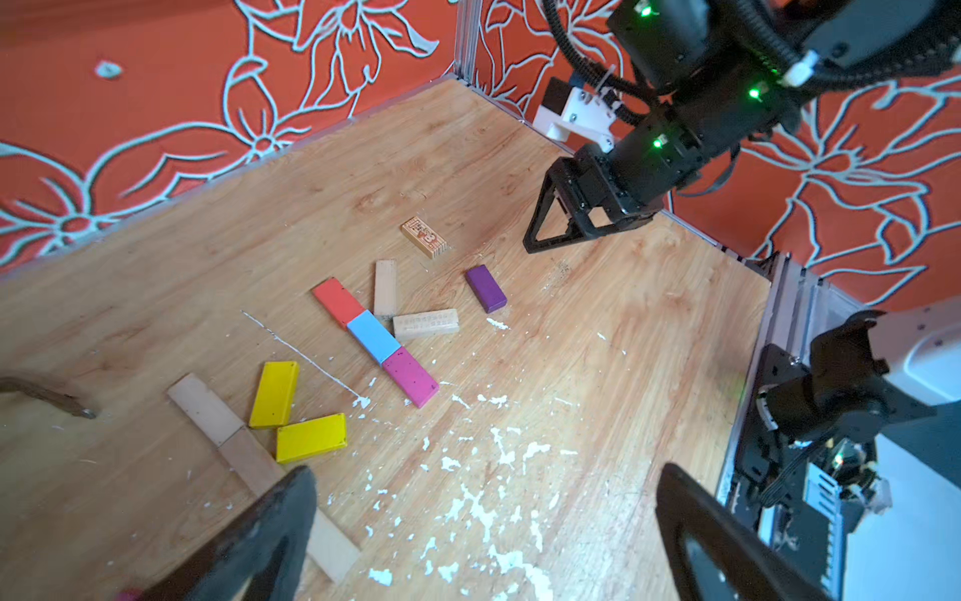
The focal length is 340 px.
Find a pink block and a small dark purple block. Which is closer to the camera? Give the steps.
Pink block: at (402, 366), depth ≈ 36.3 cm
Small dark purple block: at (482, 282), depth ≈ 44.1 cm
Compare the depths: 36.3 < 44.1
Closer: pink block
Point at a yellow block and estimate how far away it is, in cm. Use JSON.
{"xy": [305, 439], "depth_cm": 31.2}
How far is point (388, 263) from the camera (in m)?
0.433
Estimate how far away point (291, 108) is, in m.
0.509
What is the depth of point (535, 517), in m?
0.323
